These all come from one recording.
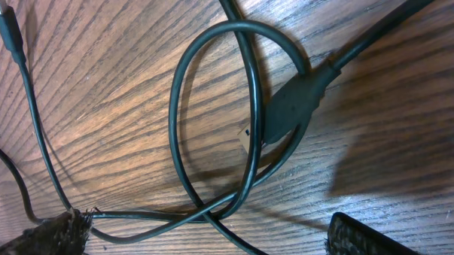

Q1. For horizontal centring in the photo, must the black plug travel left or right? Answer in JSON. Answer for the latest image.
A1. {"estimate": "right"}

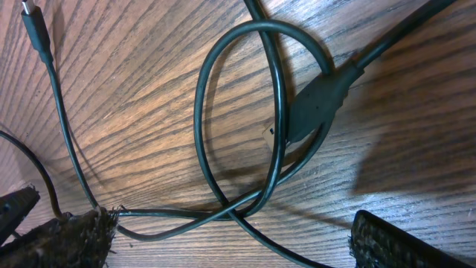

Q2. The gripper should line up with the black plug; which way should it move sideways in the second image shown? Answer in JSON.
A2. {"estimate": "left"}

